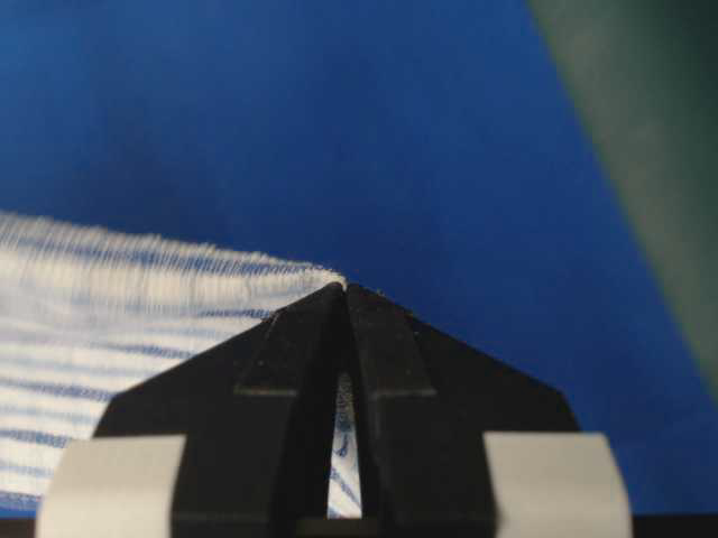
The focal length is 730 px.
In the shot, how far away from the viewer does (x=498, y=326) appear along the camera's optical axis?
31.3 cm

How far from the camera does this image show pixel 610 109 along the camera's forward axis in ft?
1.154

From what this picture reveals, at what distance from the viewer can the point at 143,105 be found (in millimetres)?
328

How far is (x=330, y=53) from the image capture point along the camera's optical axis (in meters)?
0.347

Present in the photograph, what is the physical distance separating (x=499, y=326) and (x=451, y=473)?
9.48 inches

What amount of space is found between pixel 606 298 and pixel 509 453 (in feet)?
0.858

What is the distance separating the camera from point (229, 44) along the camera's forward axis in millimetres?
343

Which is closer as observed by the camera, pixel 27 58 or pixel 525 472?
pixel 525 472

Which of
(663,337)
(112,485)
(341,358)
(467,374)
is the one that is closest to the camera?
(112,485)

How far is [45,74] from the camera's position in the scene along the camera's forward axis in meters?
0.329

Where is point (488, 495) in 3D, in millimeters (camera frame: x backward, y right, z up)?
(-78, 14, -23)

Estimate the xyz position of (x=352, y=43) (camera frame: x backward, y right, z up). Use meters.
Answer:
(-0.350, -0.001, 0.114)

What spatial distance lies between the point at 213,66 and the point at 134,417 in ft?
0.937

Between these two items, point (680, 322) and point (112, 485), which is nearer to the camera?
point (112, 485)

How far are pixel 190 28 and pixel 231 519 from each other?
0.310 metres

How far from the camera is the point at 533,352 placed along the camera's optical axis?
1.020ft

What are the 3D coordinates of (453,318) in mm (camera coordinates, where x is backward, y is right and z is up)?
(-312, 43, -17)

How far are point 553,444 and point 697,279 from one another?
0.283 meters

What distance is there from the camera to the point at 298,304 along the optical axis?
13.1 cm

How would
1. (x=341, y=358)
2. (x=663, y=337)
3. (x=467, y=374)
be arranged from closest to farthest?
1. (x=467, y=374)
2. (x=341, y=358)
3. (x=663, y=337)

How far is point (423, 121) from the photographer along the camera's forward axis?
0.342 metres
